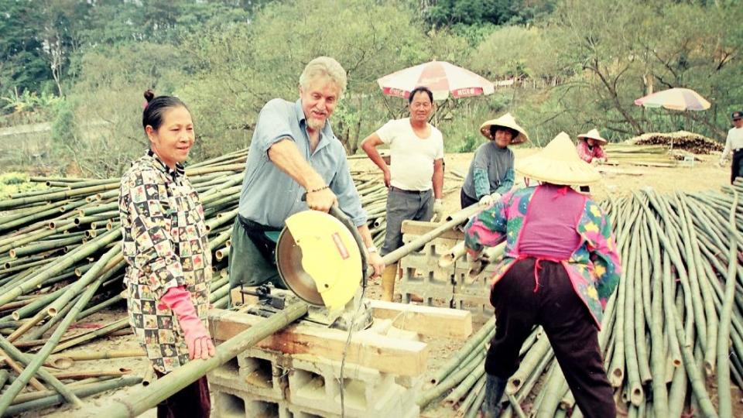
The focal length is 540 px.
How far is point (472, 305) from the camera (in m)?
4.516
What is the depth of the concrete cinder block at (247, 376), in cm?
223.8
